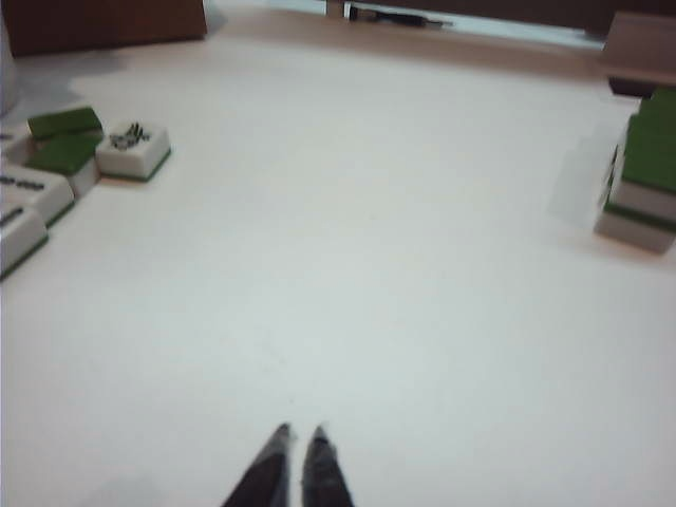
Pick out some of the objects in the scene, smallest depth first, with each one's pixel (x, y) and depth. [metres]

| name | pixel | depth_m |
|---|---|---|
| brown box | [34, 26] | 0.457 |
| brown box | [638, 57] | 0.528 |
| black screwdriver | [414, 19] | 0.608 |

